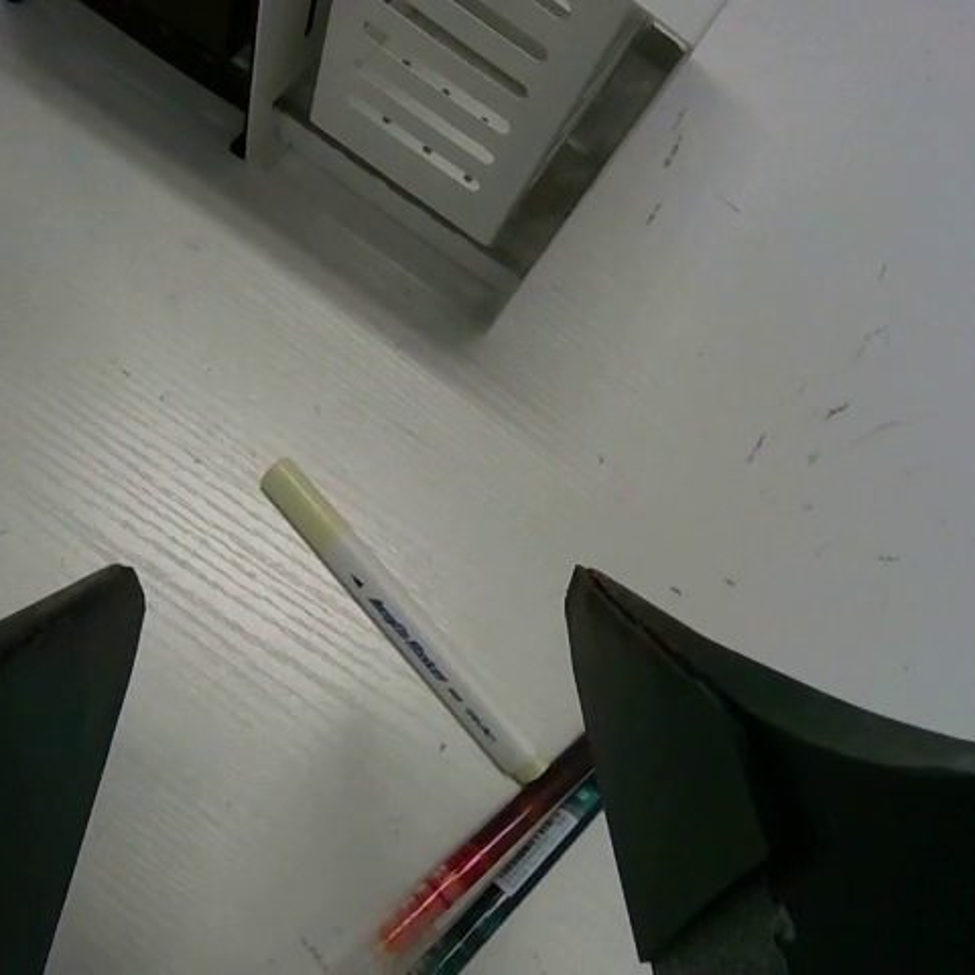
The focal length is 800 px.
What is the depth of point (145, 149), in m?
0.278
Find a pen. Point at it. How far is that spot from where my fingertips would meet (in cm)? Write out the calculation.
Where the fingertips would meet: pixel (352, 588), depth ≈ 14.9 cm
Pen: pixel (370, 583), depth ≈ 24.6 cm
Ahead = object depth − fingertip depth = 24.6 − 14.9 = 9.7 cm
Right of the fingertips ≈ 0.1 cm
Down from the fingertips ≈ 1.0 cm
Total distance = √(ahead² + right² + down²) = √(9.7² + 0.1² + 1.0²) = 9.8 cm
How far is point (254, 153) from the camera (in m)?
0.283
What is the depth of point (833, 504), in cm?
29.8
